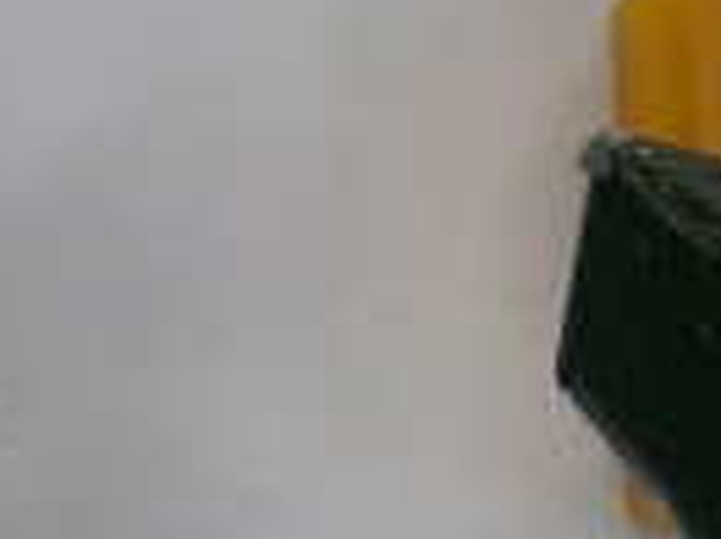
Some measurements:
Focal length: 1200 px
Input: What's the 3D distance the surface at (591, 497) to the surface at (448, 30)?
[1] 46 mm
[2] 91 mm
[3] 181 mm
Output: 2
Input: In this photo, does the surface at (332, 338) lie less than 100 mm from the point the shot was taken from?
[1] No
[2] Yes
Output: 1
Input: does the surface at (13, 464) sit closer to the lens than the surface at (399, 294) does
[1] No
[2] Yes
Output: 2
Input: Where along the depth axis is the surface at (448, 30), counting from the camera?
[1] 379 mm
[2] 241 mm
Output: 2
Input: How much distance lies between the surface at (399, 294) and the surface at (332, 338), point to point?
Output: 15 mm.
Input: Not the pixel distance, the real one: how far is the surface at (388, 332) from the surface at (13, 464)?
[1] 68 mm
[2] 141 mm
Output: 1
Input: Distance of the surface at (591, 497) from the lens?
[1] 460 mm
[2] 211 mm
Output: 2
